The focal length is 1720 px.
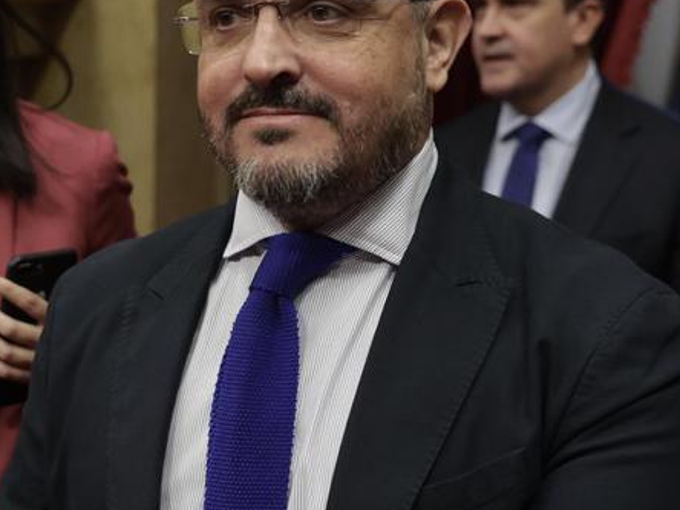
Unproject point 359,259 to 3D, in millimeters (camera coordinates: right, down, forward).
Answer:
(17, 4, 1547)

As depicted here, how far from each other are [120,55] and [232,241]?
2358mm

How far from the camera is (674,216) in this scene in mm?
3218

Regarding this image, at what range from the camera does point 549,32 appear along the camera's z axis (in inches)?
138

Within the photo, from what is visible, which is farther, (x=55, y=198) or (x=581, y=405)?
(x=55, y=198)

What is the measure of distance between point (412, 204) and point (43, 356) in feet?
1.31

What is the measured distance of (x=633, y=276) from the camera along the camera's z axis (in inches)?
58.0

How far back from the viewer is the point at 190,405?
1.55 metres

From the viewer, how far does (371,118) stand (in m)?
1.47

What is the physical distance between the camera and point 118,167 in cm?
242

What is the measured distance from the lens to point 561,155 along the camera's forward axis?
3466 mm

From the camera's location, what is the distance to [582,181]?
3312mm

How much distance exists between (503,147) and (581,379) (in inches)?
85.1

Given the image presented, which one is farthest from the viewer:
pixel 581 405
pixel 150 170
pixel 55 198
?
pixel 150 170

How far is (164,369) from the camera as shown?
61.0 inches

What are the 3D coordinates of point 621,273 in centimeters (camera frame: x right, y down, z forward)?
(24, 2, 148)

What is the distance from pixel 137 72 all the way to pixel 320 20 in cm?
246

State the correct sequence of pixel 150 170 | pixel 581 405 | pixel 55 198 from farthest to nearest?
pixel 150 170, pixel 55 198, pixel 581 405

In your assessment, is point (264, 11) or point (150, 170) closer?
point (264, 11)

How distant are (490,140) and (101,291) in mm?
2007

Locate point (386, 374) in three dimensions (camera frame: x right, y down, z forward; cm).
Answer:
(4, 10, 145)

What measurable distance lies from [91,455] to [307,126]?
36 centimetres
